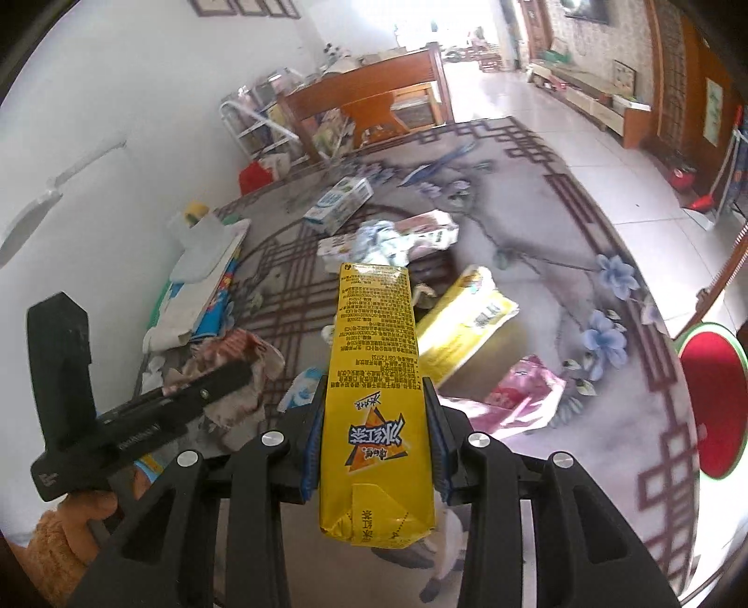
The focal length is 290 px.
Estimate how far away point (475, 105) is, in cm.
227.5
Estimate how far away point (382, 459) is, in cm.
8.5
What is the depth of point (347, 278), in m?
0.145
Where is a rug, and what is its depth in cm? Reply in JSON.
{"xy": [561, 224], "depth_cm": 30.4}
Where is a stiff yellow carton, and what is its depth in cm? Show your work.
Position in the image: (376, 393)
Endpoints: (324, 408), (424, 406)
Size in the image = √((424 - 324)² + (408 - 406)²) = 100 px
Actual size ≈ 3.5 cm
Depth = focal length · actual size / size in the image = 290 · 3.5 / 100 = 10.2 cm
